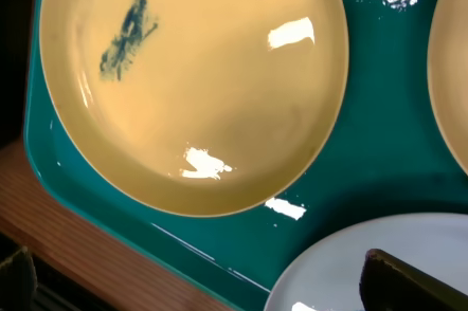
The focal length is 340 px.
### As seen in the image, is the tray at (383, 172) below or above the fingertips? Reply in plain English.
In the image, the tray at (383, 172) is above the fingertips.

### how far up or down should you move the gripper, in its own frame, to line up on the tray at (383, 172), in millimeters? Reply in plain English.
The up/down offset of the tray at (383, 172) from the tool axis, in the gripper's frame, is 20 mm down.

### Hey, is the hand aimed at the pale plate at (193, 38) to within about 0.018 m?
No

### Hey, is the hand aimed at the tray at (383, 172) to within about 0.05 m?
No

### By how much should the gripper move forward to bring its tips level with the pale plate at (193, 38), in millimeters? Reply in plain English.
Looking down the gripper's axis, the fingertips are behind the pale plate at (193, 38) by 136 mm.

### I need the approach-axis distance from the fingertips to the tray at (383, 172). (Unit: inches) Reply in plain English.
In the pointing direction, the distance still to close between the jaws and the tray at (383, 172) is 3.5 in.

